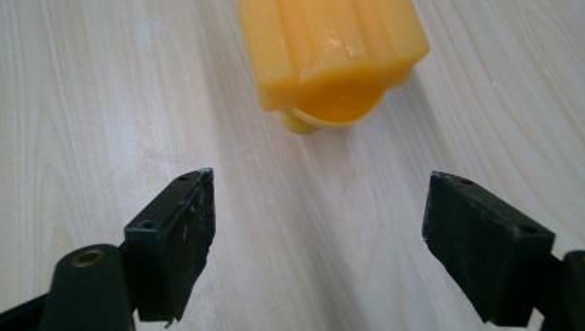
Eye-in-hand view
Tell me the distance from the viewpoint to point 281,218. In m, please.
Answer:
Close to 0.190 m.
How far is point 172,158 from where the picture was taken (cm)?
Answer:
Approximately 19.9 cm.
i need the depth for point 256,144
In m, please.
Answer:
0.202 m.
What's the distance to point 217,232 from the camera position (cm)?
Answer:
18.7 cm or so.
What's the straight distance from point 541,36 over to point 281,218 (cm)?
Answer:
Approximately 23.1 cm.
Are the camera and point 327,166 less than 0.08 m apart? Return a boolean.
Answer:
False
